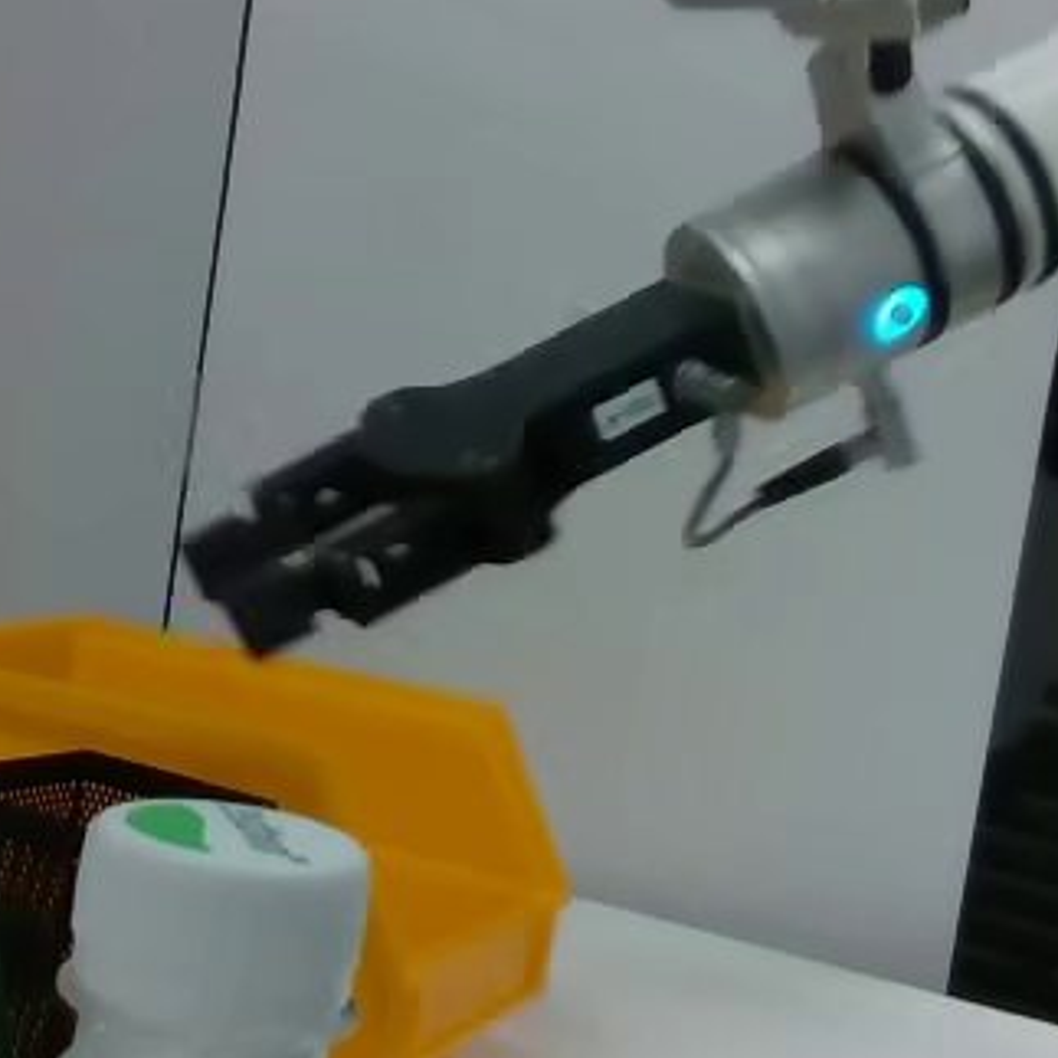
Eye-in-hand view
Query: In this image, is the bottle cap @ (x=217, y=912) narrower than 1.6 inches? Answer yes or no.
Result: Yes.
